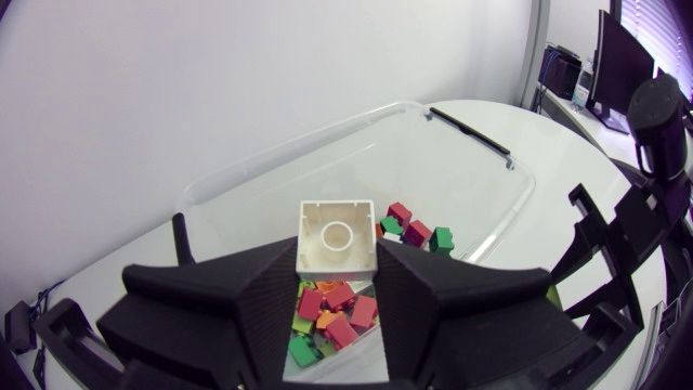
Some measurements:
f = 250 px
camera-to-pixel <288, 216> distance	26.4 centimeters
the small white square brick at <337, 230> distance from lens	9.5 centimeters
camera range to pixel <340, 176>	28.0 centimeters
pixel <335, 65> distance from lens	46.3 centimeters
